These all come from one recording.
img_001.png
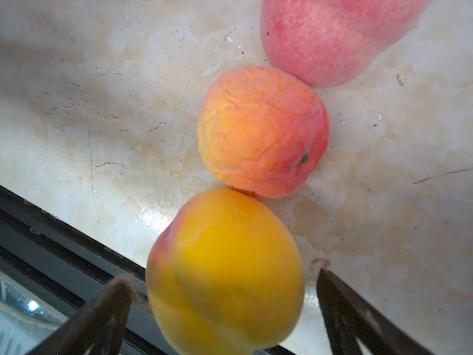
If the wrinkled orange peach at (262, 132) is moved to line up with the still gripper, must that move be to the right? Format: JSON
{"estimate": false}
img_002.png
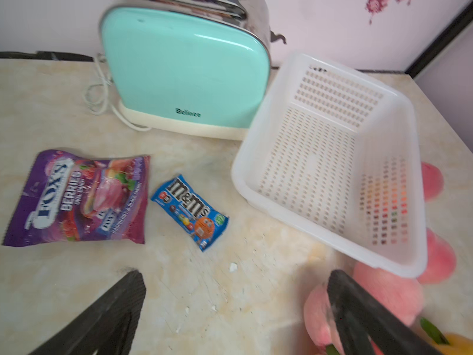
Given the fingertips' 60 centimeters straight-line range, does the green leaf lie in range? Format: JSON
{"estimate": true}
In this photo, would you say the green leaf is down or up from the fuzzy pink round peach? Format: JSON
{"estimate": "down"}
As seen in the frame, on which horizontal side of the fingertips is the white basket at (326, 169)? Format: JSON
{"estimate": "right"}
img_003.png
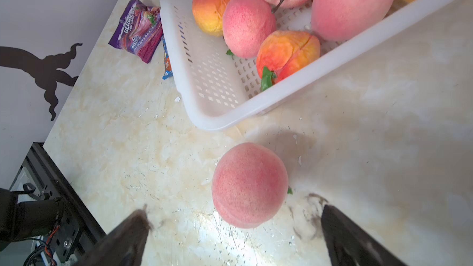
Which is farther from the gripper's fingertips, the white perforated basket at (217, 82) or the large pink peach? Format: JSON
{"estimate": "white perforated basket"}
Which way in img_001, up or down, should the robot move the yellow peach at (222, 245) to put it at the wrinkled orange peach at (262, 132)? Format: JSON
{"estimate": "up"}
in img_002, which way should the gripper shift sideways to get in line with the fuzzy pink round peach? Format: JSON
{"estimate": "right"}
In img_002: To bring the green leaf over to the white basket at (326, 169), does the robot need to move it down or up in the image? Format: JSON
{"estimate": "up"}
